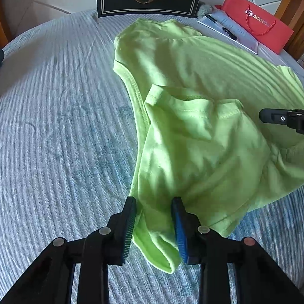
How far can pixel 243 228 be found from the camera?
0.412 feet

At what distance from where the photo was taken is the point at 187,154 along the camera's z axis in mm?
130

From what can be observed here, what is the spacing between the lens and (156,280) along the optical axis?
0.102 metres

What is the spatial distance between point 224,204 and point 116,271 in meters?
0.111

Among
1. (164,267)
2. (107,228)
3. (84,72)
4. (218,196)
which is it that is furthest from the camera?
(84,72)

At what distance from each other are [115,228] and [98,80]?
0.581 ft

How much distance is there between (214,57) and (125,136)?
0.228 metres

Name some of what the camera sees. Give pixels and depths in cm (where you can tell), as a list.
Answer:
- red bag [257,20]
- notepad [246,40]
- bed [40,141]: 14.0 cm
- lime-green shirt [204,73]: 20.2 cm
- black gift bag [149,2]

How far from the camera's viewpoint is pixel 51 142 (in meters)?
0.141

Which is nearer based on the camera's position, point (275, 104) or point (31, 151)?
point (31, 151)

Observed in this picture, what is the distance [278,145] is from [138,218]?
208 millimetres

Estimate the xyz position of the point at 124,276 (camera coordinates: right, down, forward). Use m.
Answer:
(-0.024, 0.107, 0.101)

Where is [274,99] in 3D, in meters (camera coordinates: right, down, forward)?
(0.225, -0.102, 0.208)

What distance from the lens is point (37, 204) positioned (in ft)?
0.377

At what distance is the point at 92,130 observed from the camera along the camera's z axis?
0.150 meters

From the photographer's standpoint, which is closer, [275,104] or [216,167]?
[216,167]

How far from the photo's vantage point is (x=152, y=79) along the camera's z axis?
17.2cm

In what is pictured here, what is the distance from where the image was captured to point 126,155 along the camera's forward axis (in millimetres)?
143
